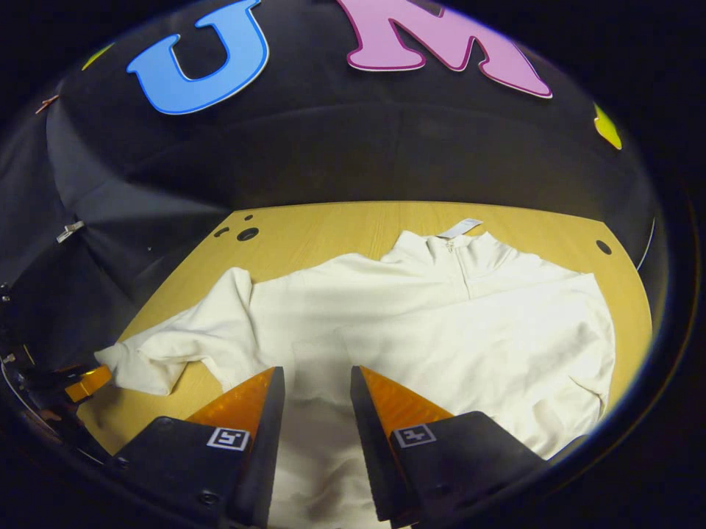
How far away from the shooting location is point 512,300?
26.3 centimetres

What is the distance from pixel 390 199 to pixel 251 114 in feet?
1.169

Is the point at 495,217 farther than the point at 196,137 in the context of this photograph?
Yes

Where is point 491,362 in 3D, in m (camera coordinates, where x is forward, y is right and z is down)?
(0.203, 0.156, 0.115)

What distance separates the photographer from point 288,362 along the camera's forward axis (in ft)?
0.799

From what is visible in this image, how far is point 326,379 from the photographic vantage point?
22.3 centimetres

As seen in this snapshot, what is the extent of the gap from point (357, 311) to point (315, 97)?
393 mm

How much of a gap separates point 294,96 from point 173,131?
0.269 meters

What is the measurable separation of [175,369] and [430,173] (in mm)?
582

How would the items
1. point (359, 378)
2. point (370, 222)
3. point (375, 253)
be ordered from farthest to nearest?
point (370, 222)
point (375, 253)
point (359, 378)

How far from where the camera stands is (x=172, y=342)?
0.215 metres

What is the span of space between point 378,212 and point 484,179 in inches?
9.94

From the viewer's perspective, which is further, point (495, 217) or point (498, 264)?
point (495, 217)

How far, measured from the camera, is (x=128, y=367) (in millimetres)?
217

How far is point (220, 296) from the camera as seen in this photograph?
0.308 meters

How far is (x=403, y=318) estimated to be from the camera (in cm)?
27.5

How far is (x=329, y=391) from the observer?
8.36 inches

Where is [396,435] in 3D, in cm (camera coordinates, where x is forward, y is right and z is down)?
(6.7, 2.0, 7.2)

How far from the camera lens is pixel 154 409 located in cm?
17.7

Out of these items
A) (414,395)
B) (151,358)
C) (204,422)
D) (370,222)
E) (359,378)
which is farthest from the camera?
(370,222)

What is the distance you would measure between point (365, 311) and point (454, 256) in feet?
0.576

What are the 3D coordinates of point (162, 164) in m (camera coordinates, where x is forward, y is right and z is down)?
(0.373, -0.431, -0.278)
